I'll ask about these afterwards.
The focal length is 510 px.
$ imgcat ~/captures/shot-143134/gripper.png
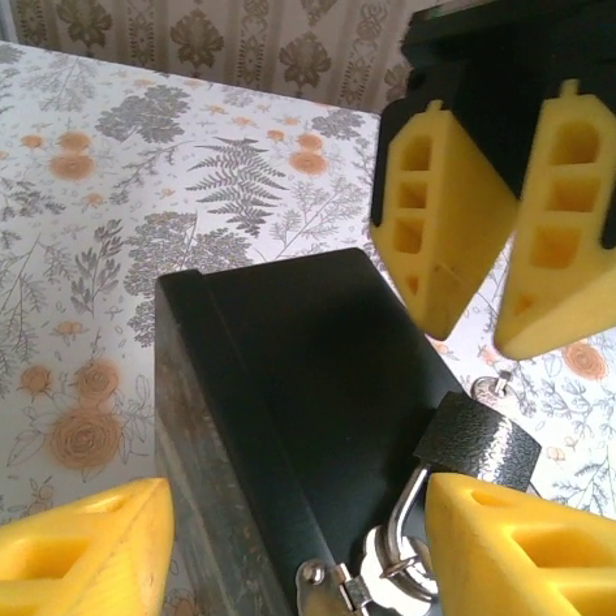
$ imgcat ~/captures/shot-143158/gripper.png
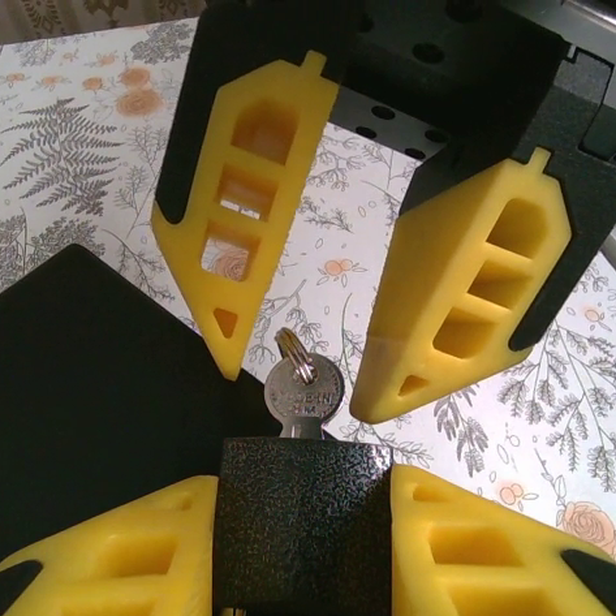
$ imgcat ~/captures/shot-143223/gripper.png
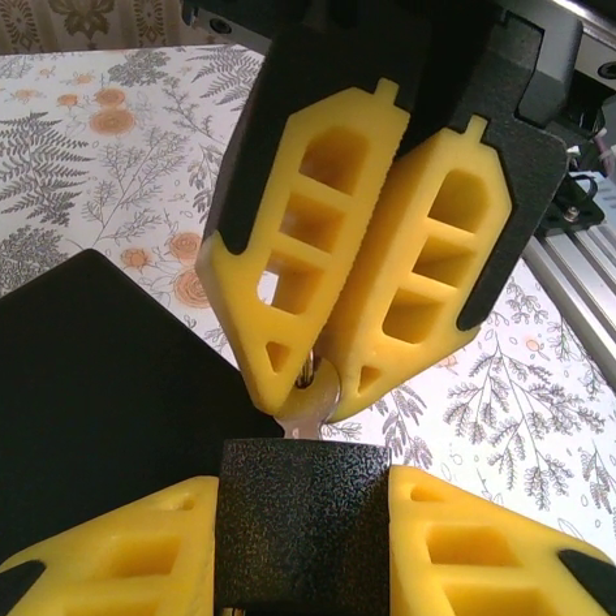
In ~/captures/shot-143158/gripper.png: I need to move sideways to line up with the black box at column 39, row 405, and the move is 2 inches left.
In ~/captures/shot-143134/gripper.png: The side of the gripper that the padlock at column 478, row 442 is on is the right.
